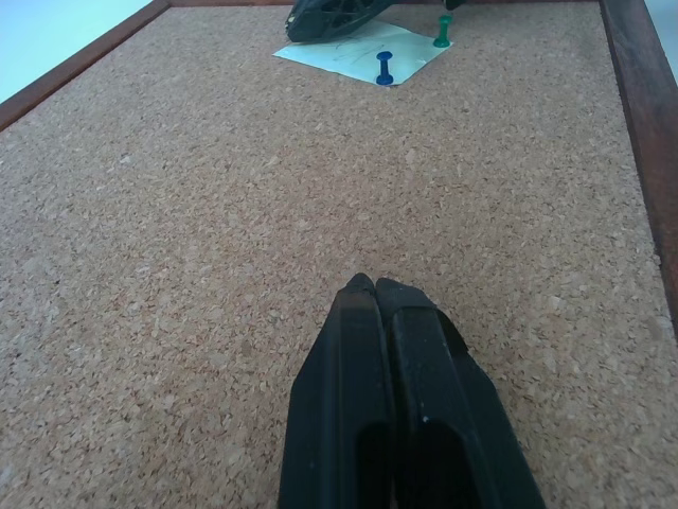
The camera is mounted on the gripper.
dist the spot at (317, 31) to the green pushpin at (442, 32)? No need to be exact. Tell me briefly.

About 0.06 metres apart.

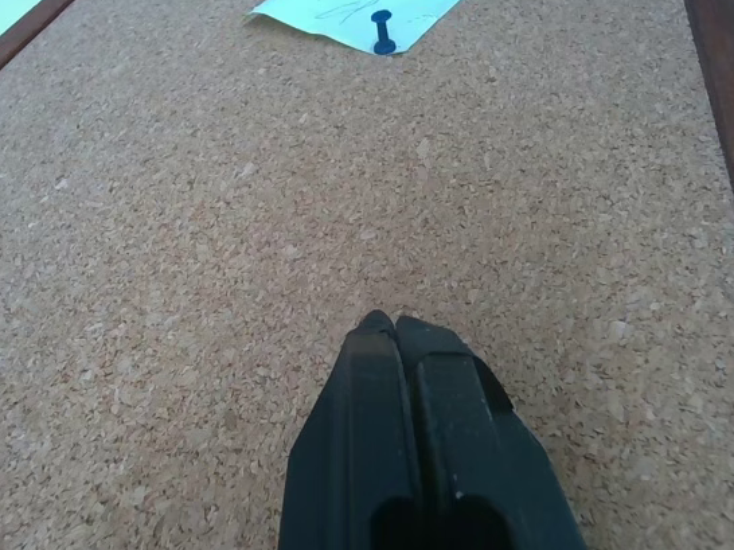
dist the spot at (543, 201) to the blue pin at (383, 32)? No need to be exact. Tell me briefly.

About 0.09 metres apart.

